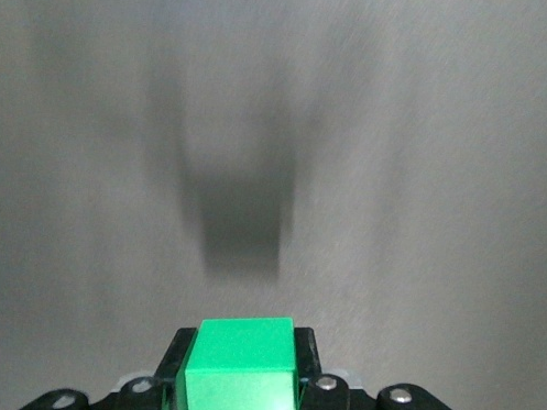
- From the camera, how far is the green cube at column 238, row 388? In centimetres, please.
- 12.9 cm
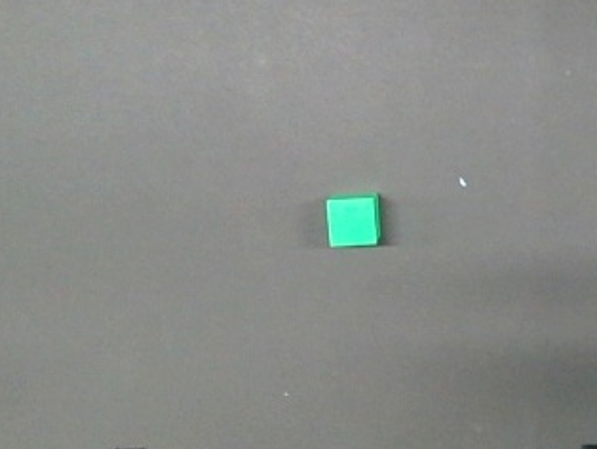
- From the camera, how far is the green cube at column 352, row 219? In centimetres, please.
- 55.7 cm
